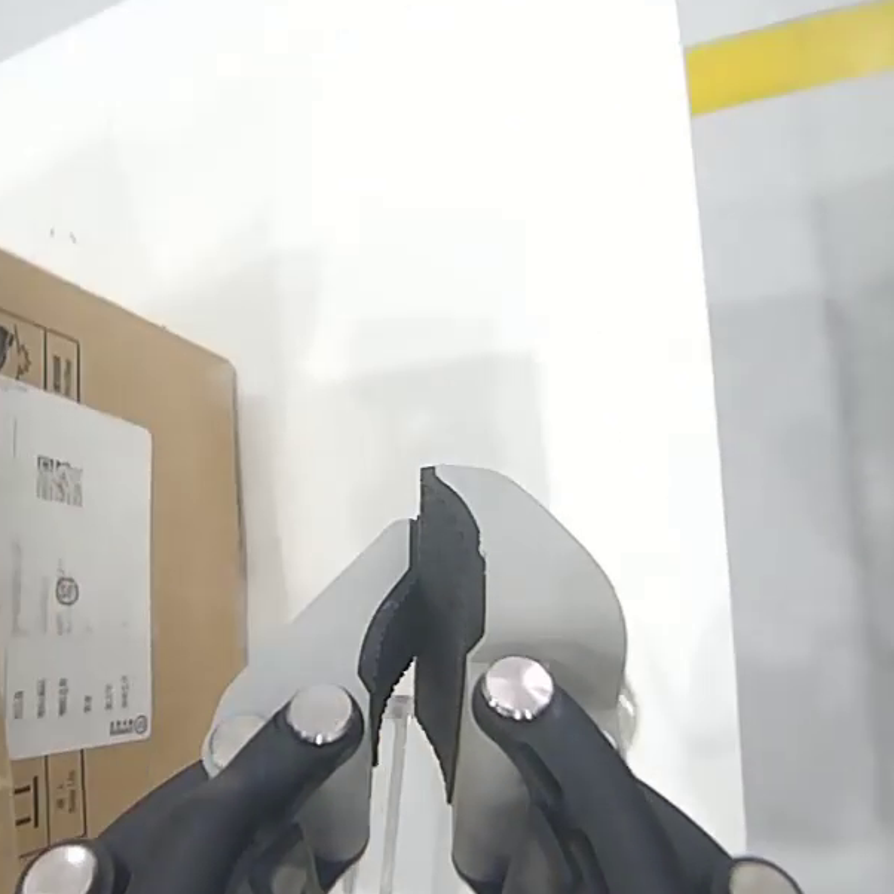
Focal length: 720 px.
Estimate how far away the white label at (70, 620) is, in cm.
26.4
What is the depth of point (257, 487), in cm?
36.2
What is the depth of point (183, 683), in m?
0.306
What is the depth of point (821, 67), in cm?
84.5
